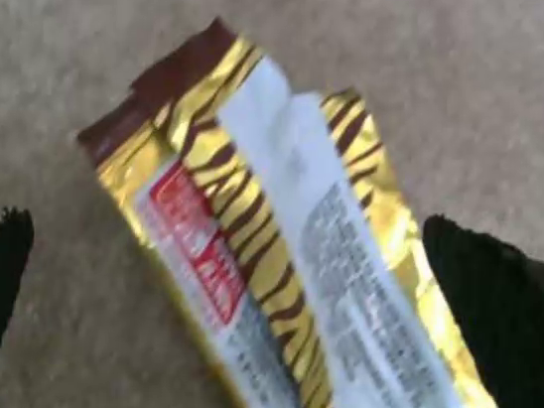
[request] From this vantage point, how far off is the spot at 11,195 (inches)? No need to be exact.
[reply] 6 in
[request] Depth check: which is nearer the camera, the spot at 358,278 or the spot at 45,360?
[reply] the spot at 45,360
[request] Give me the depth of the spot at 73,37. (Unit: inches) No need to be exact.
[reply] 7 in
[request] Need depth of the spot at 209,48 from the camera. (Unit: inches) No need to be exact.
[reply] 5 in
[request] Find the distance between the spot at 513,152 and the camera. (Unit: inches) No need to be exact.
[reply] 12 in
